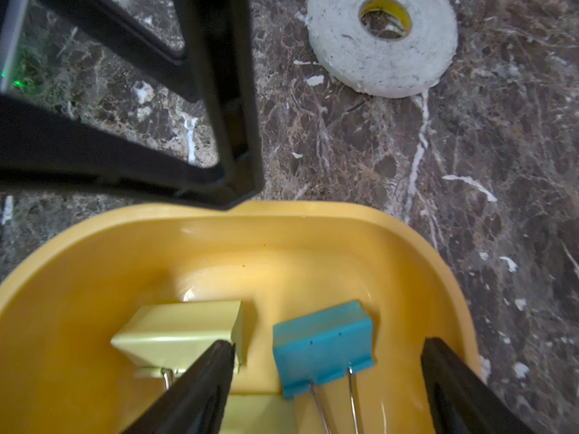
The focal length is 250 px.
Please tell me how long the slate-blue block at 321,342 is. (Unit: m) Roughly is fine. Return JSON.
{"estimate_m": 0.05}

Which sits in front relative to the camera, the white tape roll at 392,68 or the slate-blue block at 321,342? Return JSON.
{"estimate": "slate-blue block"}

